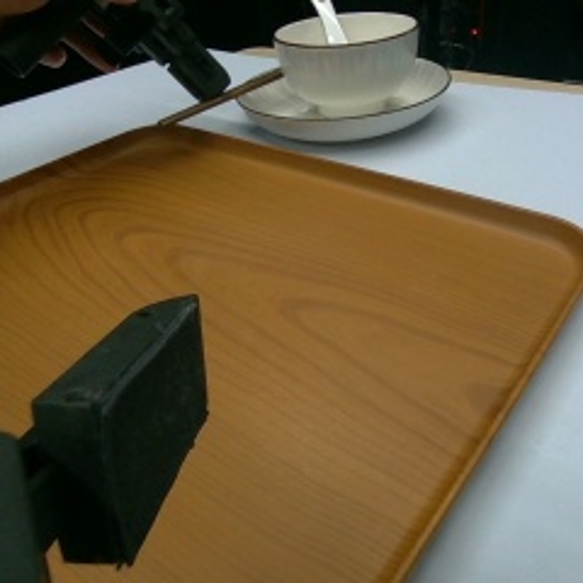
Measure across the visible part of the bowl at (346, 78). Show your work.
Actual span: about 10.2 cm
Opposite edges: (280, 64), (414, 64)
Span in the image = 414 - 280 = 134 px
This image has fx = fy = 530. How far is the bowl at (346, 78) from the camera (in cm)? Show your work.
Depth = focal length * actual span / span in the image = 530 * 10.2 / 134 = 40.3 cm
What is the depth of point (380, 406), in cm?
20.0
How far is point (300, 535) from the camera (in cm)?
16.2
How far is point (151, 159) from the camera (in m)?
0.410
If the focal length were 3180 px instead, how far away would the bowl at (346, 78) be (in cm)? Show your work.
Depth = focal length * actual span / span in the image = 3180 * 10.2 / 134 = 242.1 cm
